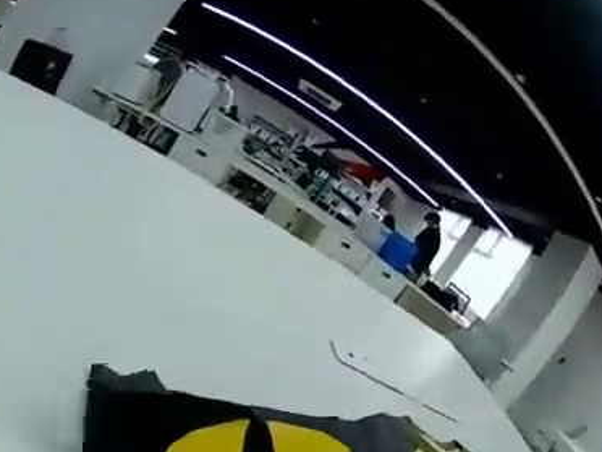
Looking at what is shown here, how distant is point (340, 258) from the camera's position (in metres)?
2.395

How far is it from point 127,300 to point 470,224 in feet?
22.412

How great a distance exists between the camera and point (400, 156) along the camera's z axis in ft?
20.749

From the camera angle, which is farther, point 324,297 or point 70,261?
point 324,297

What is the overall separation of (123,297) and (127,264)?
5.5 cm

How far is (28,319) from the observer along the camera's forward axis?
155mm

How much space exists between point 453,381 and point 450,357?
0.246 m

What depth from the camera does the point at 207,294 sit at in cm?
34.9

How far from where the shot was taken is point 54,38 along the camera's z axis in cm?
166.1

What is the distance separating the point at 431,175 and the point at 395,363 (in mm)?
6364

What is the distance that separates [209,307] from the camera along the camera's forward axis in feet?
1.069

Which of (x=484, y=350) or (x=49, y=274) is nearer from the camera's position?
(x=49, y=274)

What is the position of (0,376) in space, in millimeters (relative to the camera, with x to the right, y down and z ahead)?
(-150, 70, 109)

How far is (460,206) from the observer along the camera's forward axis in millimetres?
6253

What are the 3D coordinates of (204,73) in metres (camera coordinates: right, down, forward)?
(-0.601, -1.038, 2.065)

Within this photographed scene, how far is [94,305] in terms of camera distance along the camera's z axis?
213 millimetres

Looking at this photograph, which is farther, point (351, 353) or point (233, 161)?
point (233, 161)

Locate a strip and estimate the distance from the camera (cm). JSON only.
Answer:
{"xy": [376, 379], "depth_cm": 41.6}
